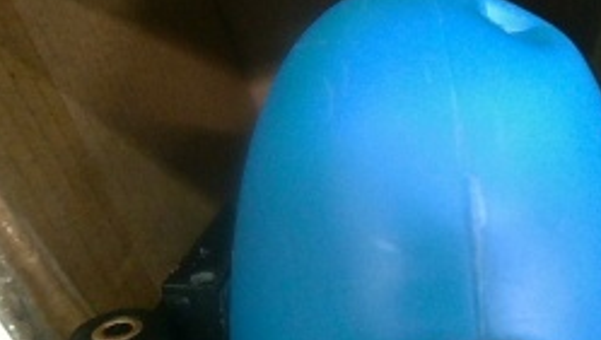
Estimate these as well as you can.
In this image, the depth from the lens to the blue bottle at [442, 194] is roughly 61 mm.
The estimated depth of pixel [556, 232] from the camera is 62 mm.
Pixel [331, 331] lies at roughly 64 mm from the camera.
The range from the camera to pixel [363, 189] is 65 mm.
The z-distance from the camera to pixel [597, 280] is 62 mm.
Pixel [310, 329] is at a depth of 66 mm.
